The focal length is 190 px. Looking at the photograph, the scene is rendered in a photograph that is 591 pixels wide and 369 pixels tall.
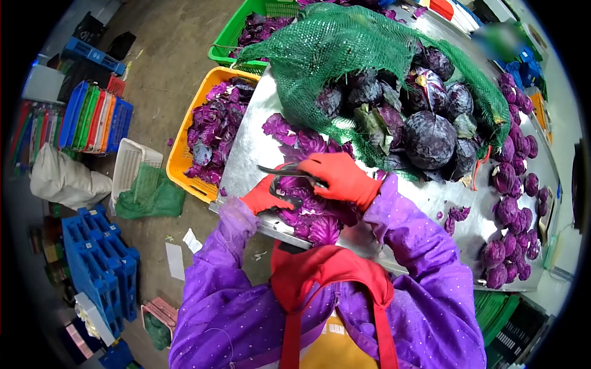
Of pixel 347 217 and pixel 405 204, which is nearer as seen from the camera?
pixel 405 204

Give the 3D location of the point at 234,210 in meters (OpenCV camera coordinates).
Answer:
(-0.125, 0.049, 0.362)

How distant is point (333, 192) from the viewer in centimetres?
30.5

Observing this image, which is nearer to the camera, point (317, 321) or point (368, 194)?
point (317, 321)

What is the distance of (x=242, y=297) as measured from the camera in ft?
0.790

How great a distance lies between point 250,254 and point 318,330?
119.7 centimetres

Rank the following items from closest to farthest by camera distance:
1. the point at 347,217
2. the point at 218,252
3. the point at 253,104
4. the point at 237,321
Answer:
the point at 237,321
the point at 218,252
the point at 347,217
the point at 253,104

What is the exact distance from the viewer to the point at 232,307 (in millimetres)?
211

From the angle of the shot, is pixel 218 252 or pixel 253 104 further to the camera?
pixel 253 104

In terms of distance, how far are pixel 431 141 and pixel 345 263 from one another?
322 mm

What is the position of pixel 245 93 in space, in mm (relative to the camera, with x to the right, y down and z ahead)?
(-229, -409, 741)

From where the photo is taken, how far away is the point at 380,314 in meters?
0.196

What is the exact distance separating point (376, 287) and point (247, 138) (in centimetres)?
47.5

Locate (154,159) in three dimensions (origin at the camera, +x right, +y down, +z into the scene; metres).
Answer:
(-1.078, -0.199, 1.120)

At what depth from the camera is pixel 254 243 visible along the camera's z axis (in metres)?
1.267

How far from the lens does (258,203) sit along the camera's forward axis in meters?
0.380

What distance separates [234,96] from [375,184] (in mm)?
723

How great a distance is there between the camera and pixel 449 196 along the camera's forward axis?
0.470 metres

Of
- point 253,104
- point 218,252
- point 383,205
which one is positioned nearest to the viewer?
point 383,205

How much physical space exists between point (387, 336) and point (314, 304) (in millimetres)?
111

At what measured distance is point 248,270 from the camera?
4.244 feet

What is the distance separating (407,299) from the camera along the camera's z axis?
8.21 inches

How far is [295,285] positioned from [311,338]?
0.090 metres
